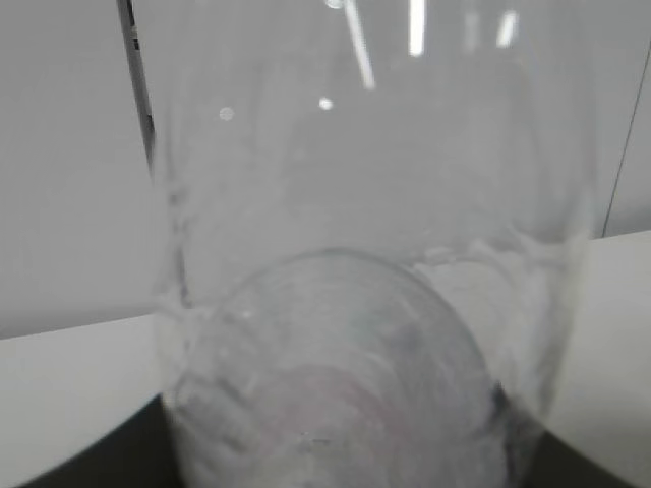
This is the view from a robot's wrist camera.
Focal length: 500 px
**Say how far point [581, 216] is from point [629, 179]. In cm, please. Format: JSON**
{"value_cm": 6.5}

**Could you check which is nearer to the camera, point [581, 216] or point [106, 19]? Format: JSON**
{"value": "point [106, 19]"}

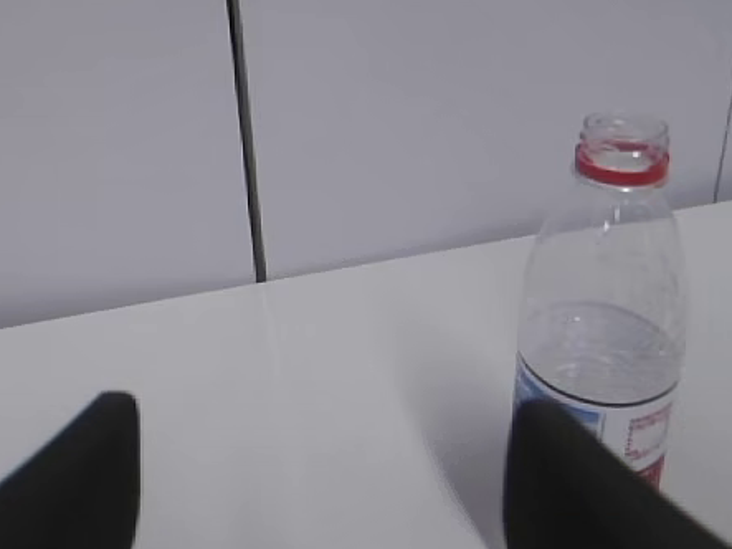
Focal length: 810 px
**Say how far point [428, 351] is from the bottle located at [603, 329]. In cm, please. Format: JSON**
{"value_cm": 23.8}

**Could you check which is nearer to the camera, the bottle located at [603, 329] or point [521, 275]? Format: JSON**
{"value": "bottle located at [603, 329]"}

